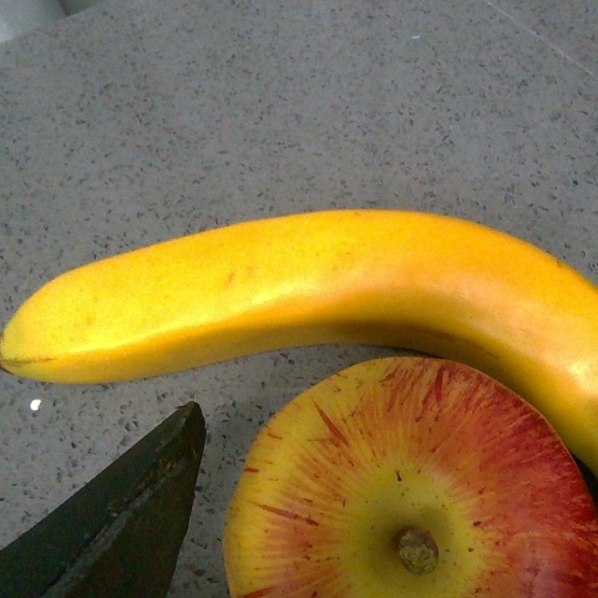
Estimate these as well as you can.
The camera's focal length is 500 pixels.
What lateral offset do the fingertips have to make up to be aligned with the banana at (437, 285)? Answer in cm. From here, 1 centimetre to the right.
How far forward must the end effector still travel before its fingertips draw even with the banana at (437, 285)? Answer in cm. 4 centimetres ahead.
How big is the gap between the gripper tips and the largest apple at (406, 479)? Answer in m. 0.02 metres in a straight line.
